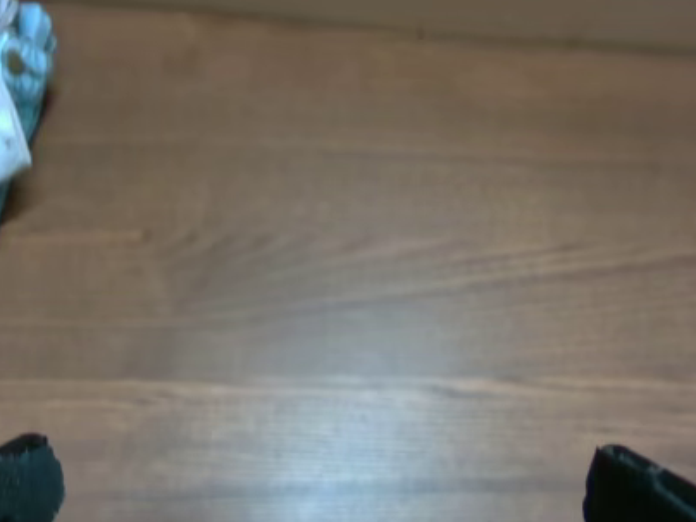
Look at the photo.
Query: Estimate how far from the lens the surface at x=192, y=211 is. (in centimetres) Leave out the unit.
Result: 45.2
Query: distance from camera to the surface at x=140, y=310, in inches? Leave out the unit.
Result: 15.9
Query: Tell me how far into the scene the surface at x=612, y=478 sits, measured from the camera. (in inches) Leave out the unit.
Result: 3.5
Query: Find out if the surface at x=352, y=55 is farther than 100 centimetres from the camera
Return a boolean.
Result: false
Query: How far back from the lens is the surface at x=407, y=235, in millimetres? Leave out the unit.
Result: 478
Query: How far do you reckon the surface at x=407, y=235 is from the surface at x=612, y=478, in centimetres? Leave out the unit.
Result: 39.2
